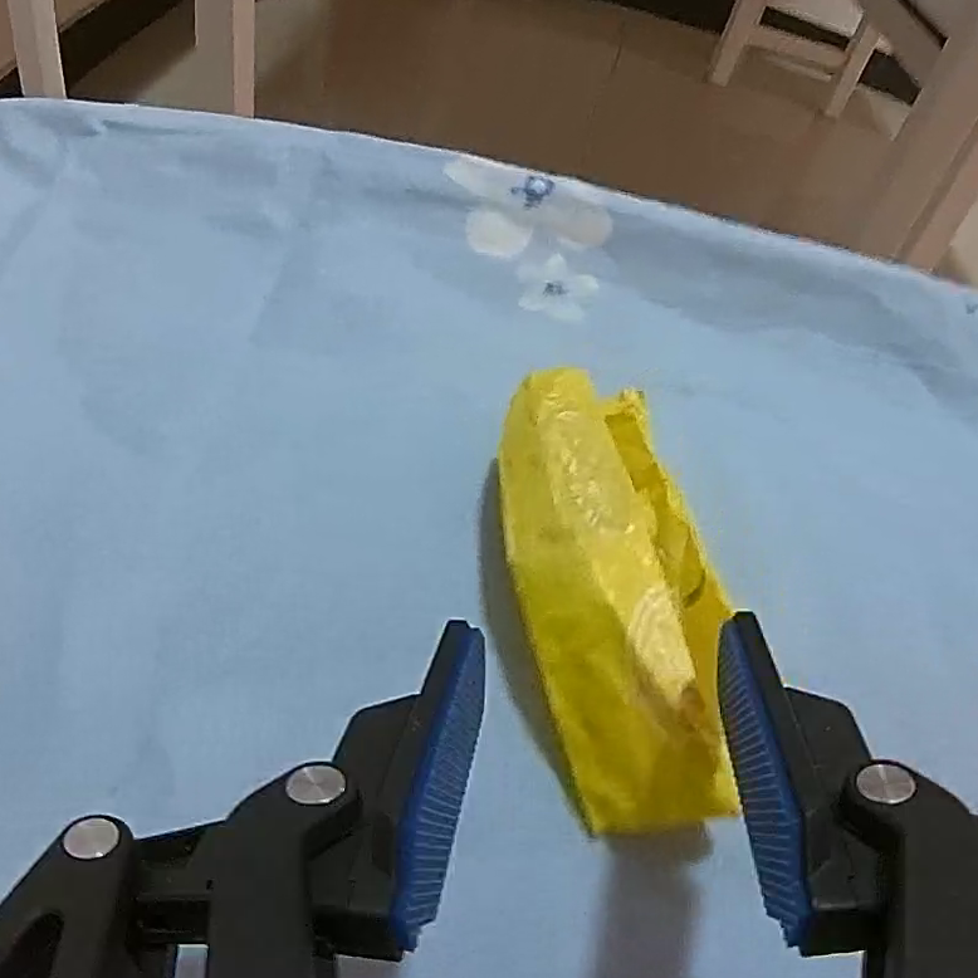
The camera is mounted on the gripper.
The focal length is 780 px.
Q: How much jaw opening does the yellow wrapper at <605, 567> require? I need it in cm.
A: 3.9 centimetres.
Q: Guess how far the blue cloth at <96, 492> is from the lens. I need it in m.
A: 0.144 metres.
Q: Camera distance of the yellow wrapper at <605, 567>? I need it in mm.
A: 140 millimetres.
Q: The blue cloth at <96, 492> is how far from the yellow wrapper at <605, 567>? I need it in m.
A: 0.112 metres.
